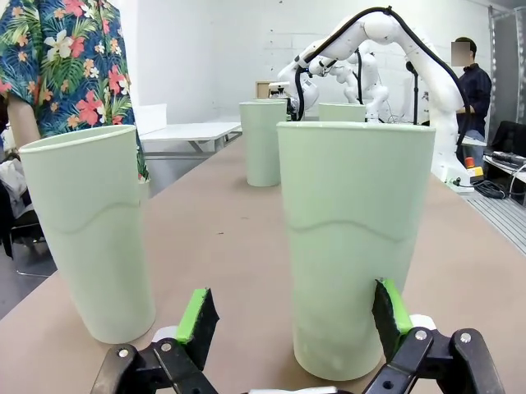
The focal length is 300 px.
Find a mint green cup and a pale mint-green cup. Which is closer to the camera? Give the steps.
Mint green cup: at (261, 115), depth: about 51.6 cm
Pale mint-green cup: at (355, 178), depth: about 10.9 cm
Compare the depths: 10.9 < 51.6
Closer to the camera: pale mint-green cup
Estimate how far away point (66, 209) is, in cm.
15.1
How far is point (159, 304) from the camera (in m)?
0.260
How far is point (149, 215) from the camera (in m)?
0.455
